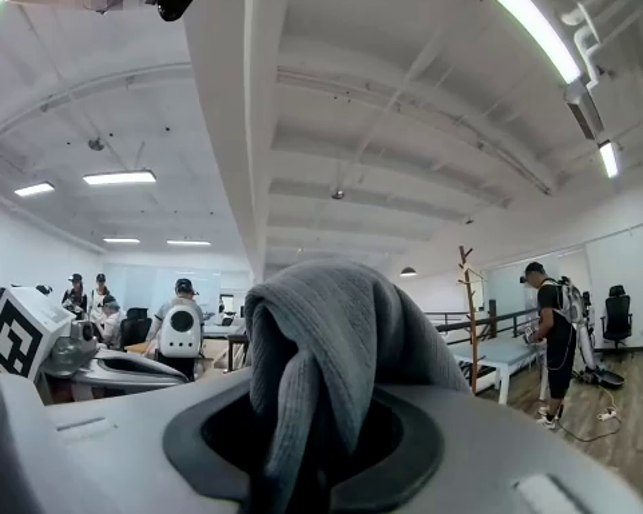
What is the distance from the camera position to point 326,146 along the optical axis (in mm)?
2939

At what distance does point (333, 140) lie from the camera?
2872 mm

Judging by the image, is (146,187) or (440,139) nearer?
(440,139)

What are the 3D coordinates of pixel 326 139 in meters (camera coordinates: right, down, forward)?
(0.100, -1.783, 2.839)

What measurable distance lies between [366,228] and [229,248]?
4.324 meters

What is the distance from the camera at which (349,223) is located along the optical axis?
19.290ft

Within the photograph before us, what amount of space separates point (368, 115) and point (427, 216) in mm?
3681

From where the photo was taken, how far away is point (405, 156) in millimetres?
3171

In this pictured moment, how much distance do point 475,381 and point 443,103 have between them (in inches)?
112.58

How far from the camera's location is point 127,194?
11.323ft

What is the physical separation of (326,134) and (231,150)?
2.130 metres

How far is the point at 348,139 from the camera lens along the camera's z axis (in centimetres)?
284.2

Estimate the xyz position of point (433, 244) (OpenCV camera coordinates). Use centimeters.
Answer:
(379.0, -41.7, 643.0)

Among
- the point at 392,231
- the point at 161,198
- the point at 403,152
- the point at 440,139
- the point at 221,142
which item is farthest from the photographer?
the point at 392,231

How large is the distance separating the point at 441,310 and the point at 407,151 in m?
5.314

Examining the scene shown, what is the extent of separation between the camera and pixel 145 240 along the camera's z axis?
202.54 inches

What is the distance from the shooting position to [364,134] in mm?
2711

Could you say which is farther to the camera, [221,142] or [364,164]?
[364,164]

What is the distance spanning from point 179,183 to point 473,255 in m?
7.613

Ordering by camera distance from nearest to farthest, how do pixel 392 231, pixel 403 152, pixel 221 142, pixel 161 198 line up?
pixel 221 142, pixel 403 152, pixel 161 198, pixel 392 231

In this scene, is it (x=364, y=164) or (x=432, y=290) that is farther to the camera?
(x=432, y=290)

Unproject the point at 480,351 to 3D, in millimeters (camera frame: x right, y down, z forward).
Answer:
(1789, 1035, 1830)

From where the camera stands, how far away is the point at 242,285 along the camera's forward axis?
20.423 feet
